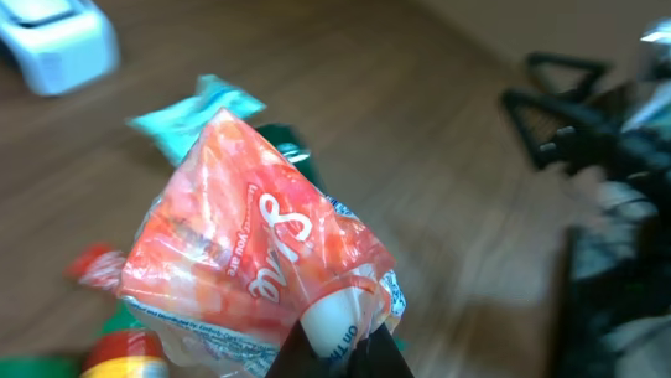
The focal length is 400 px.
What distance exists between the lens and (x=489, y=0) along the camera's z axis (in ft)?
2.754

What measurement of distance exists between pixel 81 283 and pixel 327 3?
61.6cm

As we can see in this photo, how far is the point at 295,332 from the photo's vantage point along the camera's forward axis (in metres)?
0.084

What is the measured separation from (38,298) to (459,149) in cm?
53.5

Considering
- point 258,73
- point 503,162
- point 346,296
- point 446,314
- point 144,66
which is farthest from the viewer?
point 503,162

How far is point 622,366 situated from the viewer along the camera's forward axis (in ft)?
1.390

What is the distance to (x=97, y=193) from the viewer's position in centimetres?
36.1

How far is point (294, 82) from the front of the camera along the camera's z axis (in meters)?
0.559

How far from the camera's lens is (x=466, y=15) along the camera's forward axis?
875 mm

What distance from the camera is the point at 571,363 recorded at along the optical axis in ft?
1.339

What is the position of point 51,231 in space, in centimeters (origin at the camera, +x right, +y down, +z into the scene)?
(-23.3, 3.5, 32.8)

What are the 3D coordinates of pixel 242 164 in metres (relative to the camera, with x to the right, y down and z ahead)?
(-0.023, -0.006, 0.102)

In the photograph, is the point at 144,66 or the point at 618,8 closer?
the point at 144,66

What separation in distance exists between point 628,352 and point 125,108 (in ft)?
2.028

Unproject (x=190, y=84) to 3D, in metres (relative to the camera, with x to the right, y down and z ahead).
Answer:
(-0.174, -0.124, 0.485)

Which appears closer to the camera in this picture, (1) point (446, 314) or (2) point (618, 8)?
(1) point (446, 314)

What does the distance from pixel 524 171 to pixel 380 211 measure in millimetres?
304

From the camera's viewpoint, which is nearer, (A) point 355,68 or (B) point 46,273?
(B) point 46,273

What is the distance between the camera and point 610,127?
319 mm

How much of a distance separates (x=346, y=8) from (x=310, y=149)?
1.277 feet

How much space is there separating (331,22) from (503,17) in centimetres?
39.9

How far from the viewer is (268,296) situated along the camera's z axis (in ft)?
0.311

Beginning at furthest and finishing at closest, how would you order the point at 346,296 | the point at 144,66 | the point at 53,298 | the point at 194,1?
1. the point at 194,1
2. the point at 144,66
3. the point at 53,298
4. the point at 346,296
